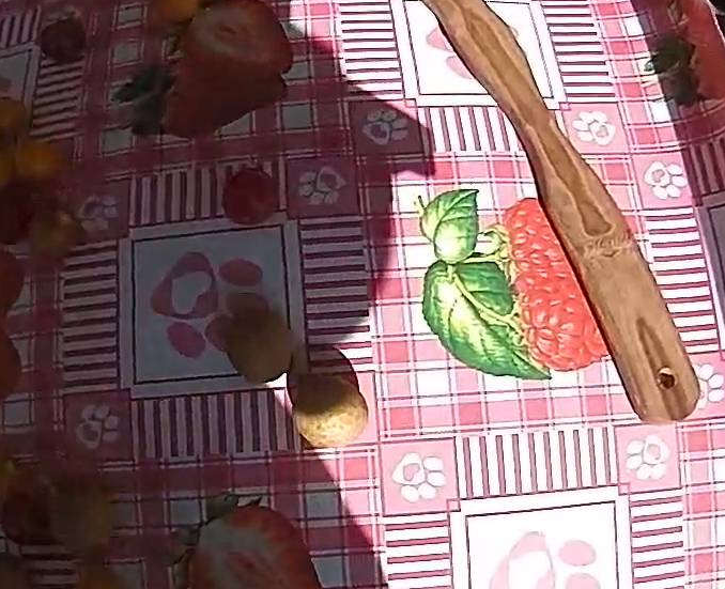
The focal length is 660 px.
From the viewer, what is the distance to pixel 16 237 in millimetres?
264

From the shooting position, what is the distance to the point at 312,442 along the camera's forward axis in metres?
0.249

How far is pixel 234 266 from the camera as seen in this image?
26.9cm

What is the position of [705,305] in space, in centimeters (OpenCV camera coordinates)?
(15.0, -0.1, 26.3)

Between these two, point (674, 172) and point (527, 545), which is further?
point (674, 172)

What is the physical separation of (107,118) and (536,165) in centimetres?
19.6

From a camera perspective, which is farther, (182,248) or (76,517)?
(182,248)

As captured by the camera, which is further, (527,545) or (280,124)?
(280,124)

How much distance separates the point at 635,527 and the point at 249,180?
0.216 metres

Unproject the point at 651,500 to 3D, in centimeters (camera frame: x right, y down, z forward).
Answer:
(12.2, 8.1, 24.6)

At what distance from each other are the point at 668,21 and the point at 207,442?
29.8 cm

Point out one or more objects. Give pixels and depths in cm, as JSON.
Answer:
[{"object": "long wooden spatula", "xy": [535, 128], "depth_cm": 28.1}]

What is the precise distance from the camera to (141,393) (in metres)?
0.253

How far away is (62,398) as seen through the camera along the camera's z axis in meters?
0.252

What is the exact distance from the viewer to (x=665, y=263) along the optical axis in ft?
0.889

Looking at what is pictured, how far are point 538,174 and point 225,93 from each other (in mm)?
145

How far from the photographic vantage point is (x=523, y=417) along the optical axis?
0.254 meters

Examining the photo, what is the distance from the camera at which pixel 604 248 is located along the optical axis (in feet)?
0.872
